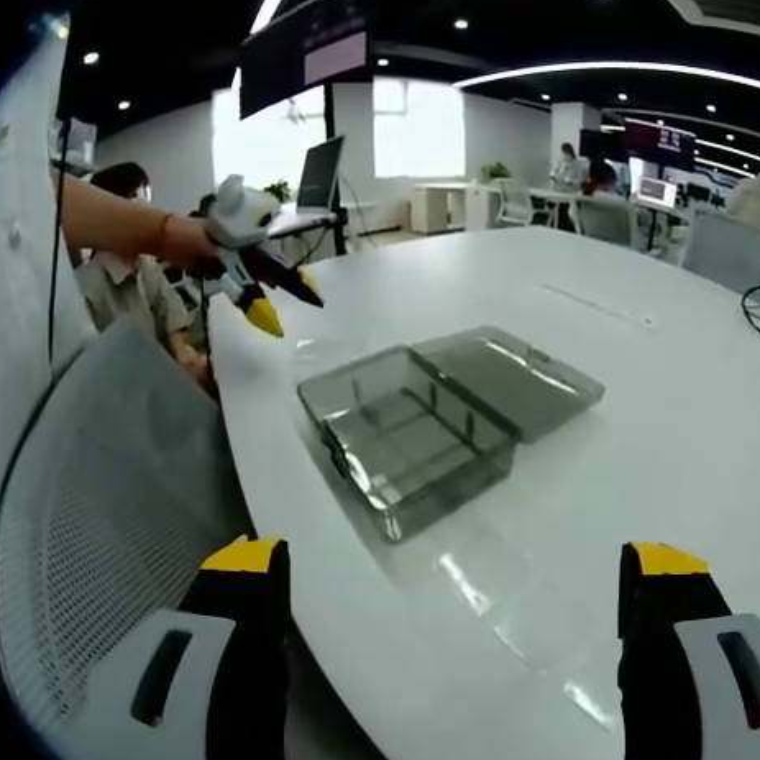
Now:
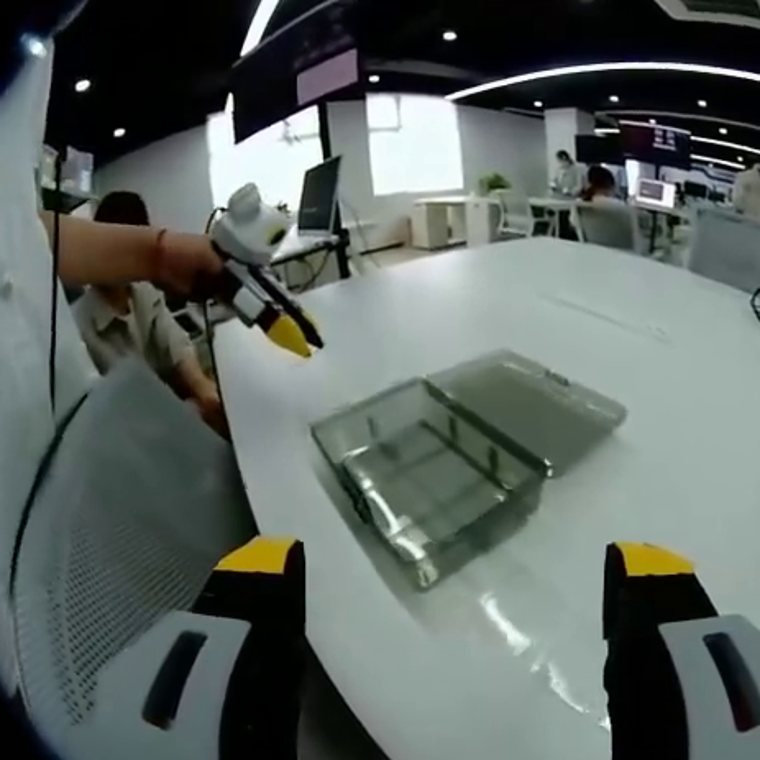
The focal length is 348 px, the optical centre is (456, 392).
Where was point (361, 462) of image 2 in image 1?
[343, 424]
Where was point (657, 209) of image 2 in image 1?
[657, 208]
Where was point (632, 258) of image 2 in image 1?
[627, 252]
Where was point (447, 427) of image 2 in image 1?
[427, 393]
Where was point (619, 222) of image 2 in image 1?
[618, 218]
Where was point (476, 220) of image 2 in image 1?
[476, 207]
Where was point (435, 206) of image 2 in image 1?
[436, 191]
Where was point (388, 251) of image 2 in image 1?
[386, 234]
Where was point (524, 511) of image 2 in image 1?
[495, 473]
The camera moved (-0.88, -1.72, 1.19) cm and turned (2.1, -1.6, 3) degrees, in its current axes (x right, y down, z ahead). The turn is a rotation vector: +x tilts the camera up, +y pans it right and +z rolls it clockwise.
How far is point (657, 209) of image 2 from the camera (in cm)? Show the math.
In image 1: (657, 208)
Lens distortion: too large to triangulate
Depth by eye ~ 206.0 cm
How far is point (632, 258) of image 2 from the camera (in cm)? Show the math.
In image 1: (627, 252)
Lens distortion: too large to triangulate
Depth by eye ~ 96.4 cm
